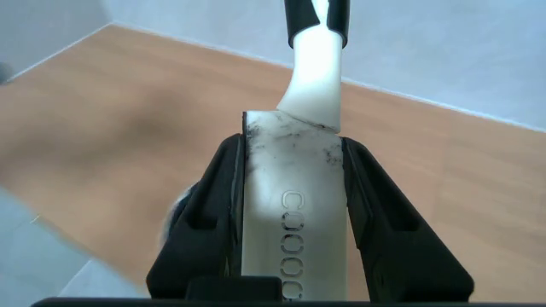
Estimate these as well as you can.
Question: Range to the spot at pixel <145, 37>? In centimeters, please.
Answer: Approximately 93 cm

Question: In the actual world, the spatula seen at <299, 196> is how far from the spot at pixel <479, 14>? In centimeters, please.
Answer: Approximately 56 cm

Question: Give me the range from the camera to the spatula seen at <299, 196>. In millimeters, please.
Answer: Approximately 120 mm

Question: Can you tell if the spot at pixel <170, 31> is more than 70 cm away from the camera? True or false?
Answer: True

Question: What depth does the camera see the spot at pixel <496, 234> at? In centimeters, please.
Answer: Approximately 45 cm

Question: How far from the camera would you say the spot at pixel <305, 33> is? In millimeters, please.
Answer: Approximately 144 mm

